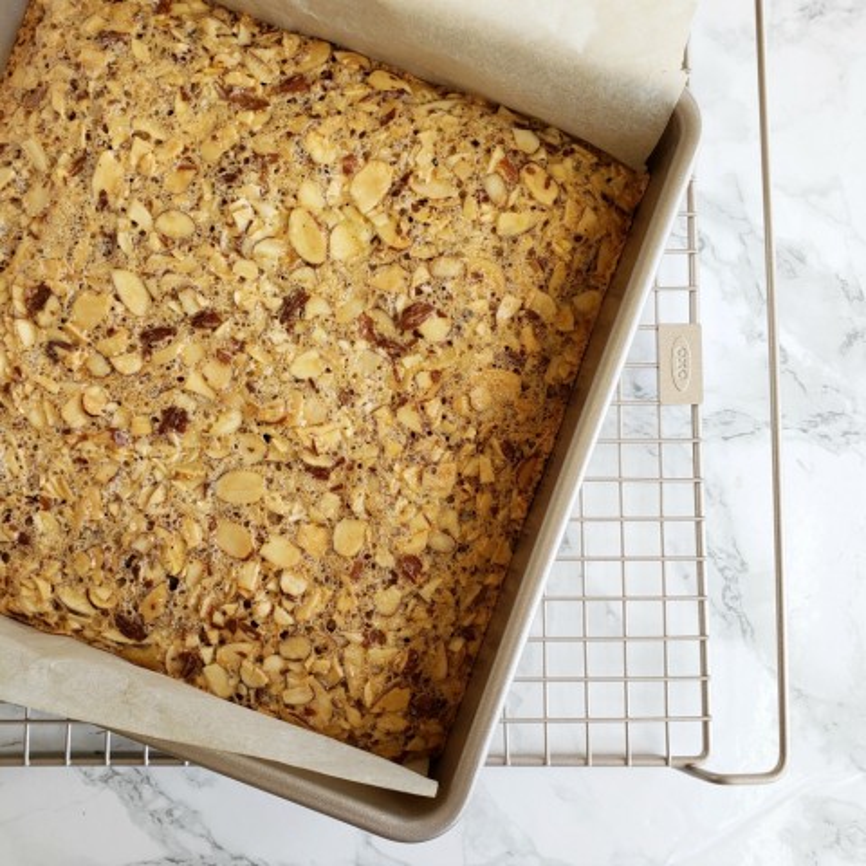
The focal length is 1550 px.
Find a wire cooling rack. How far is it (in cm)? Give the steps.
Pixel: (625, 578)
Opposite edges: (592, 762), (690, 188)
Size in the image = √((690 - 592)² + (762 - 188)²) = 582 px
Real size ≈ 21.2 cm
Depth = focal length · real size / size in the image = 1550 · 21.2 / 582 = 56.5 cm
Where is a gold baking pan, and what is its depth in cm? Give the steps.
Pixel: (529, 547)
Opposite edges: (367, 829), (697, 109)
Size in the image = √((697 - 367)² + (829 - 109)²) = 792 px
Real size ≈ 22.1 cm
Depth = focal length · real size / size in the image = 1550 · 22.1 / 792 = 43.3 cm
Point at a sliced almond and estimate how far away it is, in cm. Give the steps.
Pixel: (307, 237)
Opposite edges: (294, 210), (320, 264)
Size in the image = √((320 - 294)² + (264 - 210)²) = 60 px
Real size ≈ 1.8 cm
Depth = focal length · real size / size in the image = 1550 · 1.8 / 60 = 46.5 cm
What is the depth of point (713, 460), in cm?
57.5
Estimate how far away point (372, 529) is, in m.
0.462
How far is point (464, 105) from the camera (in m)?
0.470
